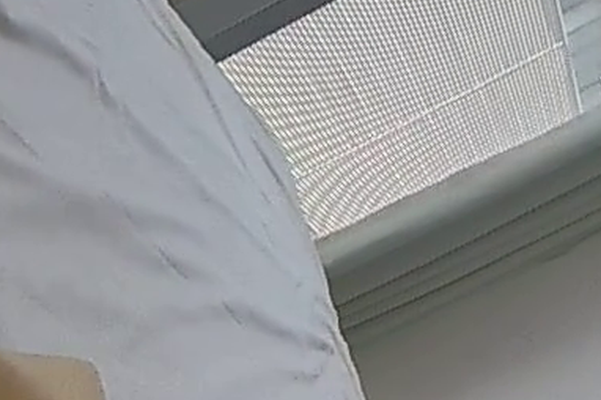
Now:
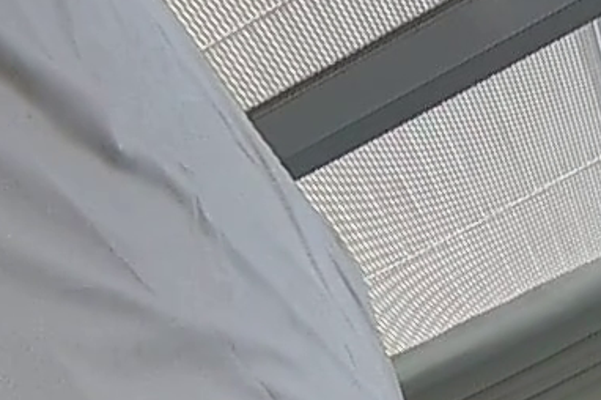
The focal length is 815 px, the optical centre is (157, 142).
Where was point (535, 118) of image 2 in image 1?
[459, 2]
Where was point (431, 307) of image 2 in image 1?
[369, 193]
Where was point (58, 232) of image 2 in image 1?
out of view
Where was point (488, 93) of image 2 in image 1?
out of view
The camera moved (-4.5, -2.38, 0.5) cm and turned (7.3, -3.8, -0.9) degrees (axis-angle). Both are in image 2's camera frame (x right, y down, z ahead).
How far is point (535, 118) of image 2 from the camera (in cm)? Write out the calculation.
Match in image 1: (459, 2)
Lens distortion: too large to triangulate
Depth ~ 156.4 cm
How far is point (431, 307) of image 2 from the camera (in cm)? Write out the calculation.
Match in image 1: (369, 193)
Lens distortion: too large to triangulate
Depth ~ 187.1 cm
